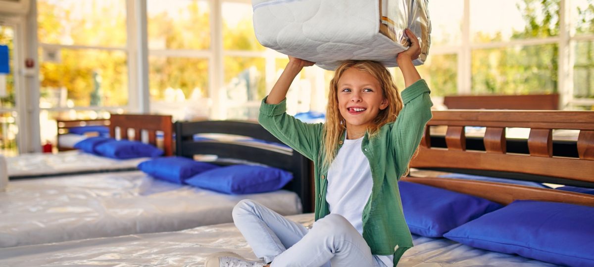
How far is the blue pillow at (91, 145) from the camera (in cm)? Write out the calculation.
Opposite edges: (74, 146), (111, 139)
Actual size ≈ 34.7 cm
Apparent size = sqrt((111 - 74)^2 + (146 - 139)^2) = 38 px
Focal length ≈ 510 px
Depth = focal length * actual size / apparent size = 510 * 34.7 / 38 = 465.7 cm
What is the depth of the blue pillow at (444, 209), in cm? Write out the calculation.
Opposite edges: (398, 185), (502, 206)
Actual size ≈ 40.0 cm
Apparent size = sqrt((502 - 398)^2 + (206 - 185)^2) = 106 px
Depth = focal length * actual size / apparent size = 510 * 40.0 / 106 = 192.5 cm
